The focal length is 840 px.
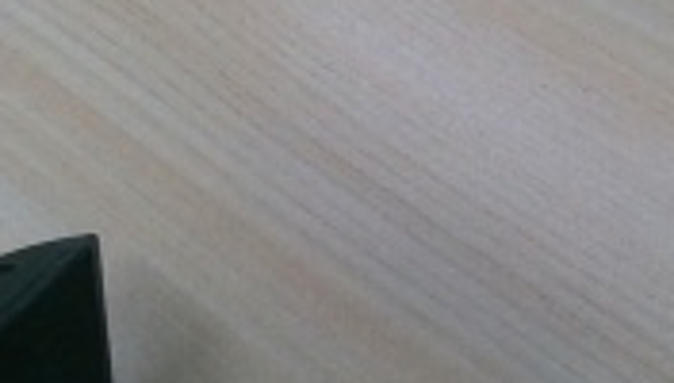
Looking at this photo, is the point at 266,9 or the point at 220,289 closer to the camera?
the point at 220,289

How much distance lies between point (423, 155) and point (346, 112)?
0.013 metres

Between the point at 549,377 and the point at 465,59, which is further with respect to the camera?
the point at 465,59

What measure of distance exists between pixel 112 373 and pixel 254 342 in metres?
0.017

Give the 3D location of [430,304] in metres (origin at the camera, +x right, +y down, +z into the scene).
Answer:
(0.012, 0.014, 0.103)

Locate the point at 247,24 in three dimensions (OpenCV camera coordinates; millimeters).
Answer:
(-13, -25, 127)

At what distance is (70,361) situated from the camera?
77mm

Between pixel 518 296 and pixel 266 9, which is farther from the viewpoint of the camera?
pixel 266 9

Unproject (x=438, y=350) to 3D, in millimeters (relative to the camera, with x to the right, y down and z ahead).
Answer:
(13, 19, 100)

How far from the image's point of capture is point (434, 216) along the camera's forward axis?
109 mm

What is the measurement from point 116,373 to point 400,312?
0.114ft

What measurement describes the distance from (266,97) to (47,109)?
0.031m

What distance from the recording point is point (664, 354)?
98 mm

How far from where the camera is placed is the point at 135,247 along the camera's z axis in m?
0.110

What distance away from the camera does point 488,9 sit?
0.125 meters

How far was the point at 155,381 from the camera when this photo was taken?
10.2 centimetres

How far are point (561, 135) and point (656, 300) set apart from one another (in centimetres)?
2.6

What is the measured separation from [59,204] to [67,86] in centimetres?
1.9

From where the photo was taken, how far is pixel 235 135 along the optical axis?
11.7 cm

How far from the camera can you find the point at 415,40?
0.123 meters

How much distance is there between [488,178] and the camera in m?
0.111
